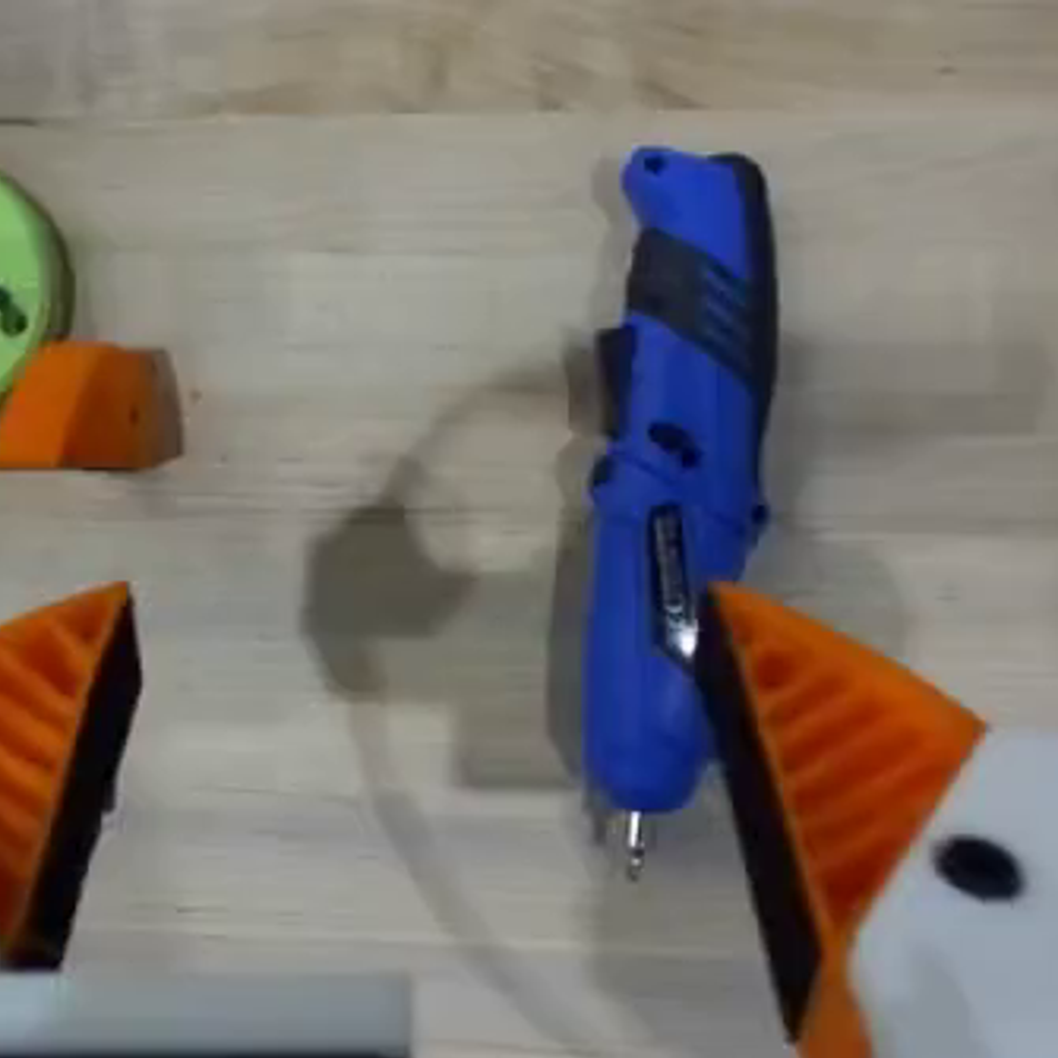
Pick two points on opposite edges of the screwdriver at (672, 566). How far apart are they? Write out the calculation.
True span ≈ 19.8 cm
Edge pixels: (658, 811), (698, 156)
Span in the image = √((698 − 658)² + (811 − 156)²) = 656 px
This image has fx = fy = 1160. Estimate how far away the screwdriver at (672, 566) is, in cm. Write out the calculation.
Distance from the camera = focal length × true span / span in the image = 1160 × 19.8 / 656 = 35.0 cm
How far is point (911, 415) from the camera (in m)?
0.377
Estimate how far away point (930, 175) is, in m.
0.371
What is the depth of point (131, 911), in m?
0.411
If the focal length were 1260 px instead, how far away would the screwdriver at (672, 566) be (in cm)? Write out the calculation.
Distance from the camera = focal length × true span / span in the image = 1260 × 19.8 / 656 = 38.0 cm
